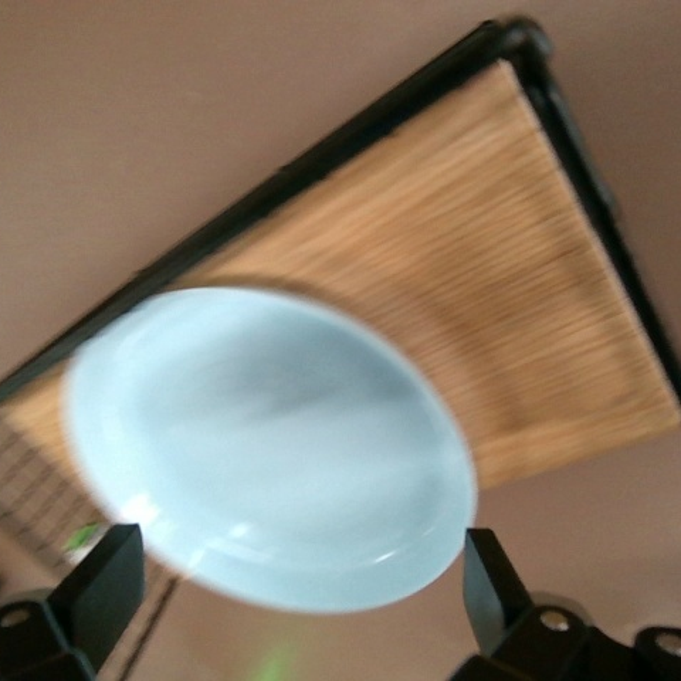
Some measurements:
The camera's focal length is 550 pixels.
For the fingertips to be even with the plate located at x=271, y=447, the arm must advance 0.092 meters.
You point straight at the plate after moving 0.023 meters to the left and 0.001 meters up.
